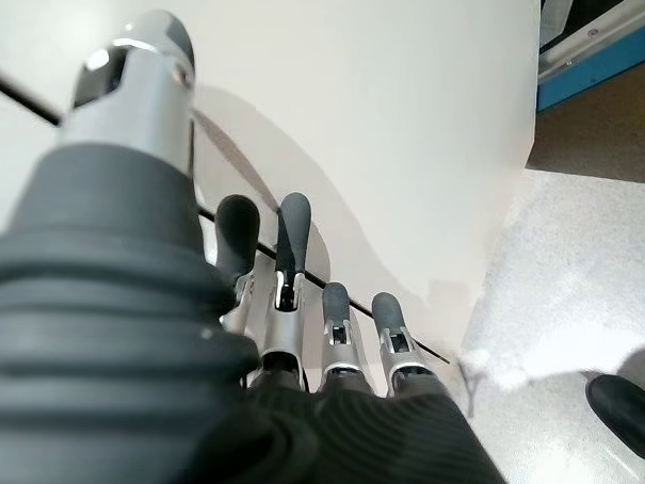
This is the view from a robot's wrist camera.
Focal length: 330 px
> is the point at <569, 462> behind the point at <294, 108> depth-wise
Yep.
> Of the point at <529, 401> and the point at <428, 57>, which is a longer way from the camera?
point at <529, 401>
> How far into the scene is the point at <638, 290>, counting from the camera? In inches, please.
20.0
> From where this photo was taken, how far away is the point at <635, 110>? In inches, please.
23.3
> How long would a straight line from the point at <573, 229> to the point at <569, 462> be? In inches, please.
12.7
